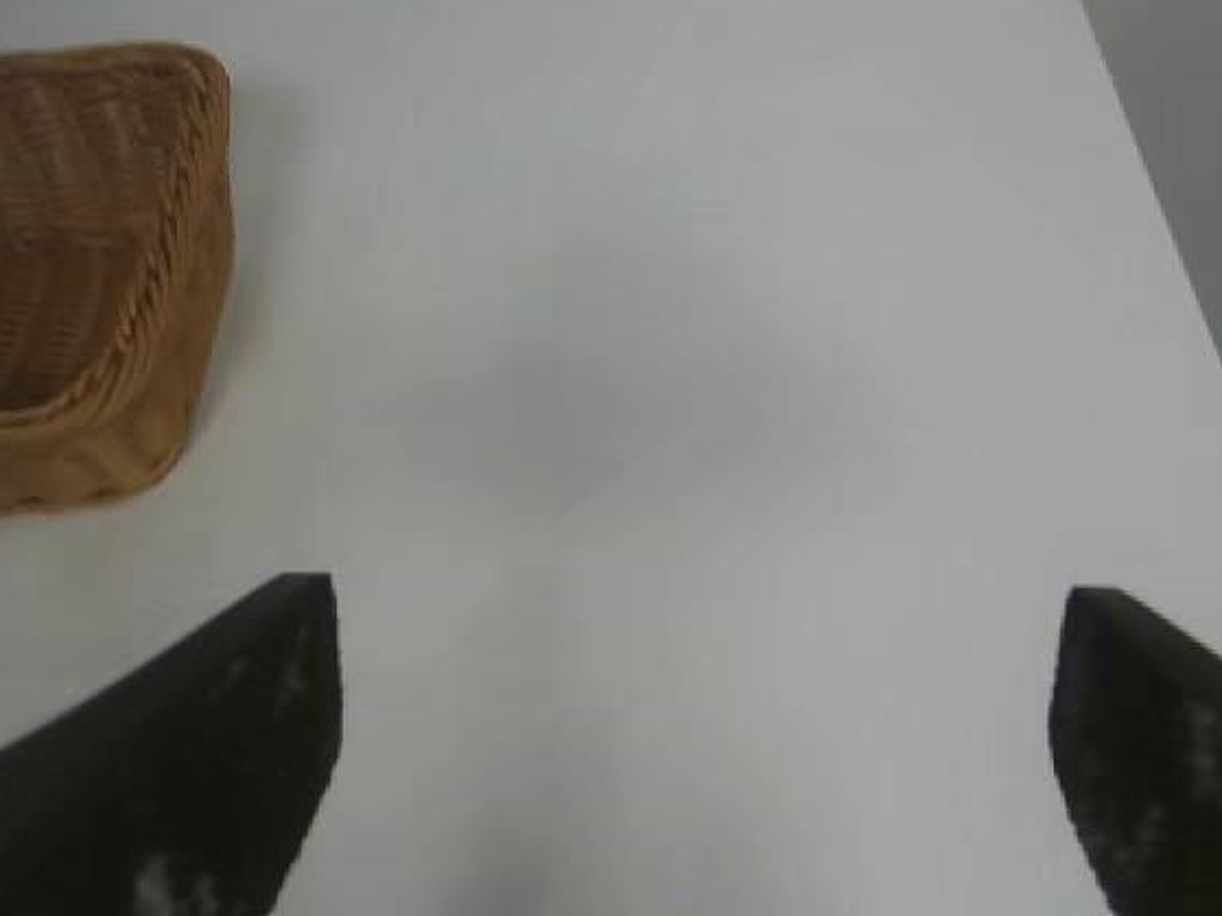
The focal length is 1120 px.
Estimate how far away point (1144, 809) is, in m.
0.102
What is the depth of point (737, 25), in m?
0.609
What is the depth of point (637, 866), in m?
0.322
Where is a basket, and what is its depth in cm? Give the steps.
Location: (112, 189)
Edge pixels: (113, 47), (113, 497)
Span in the image = 497 - 47 = 450 px
True span ≈ 17.6 cm
Depth = focal length · true span / span in the image = 1120 · 17.6 / 450 = 43.8 cm
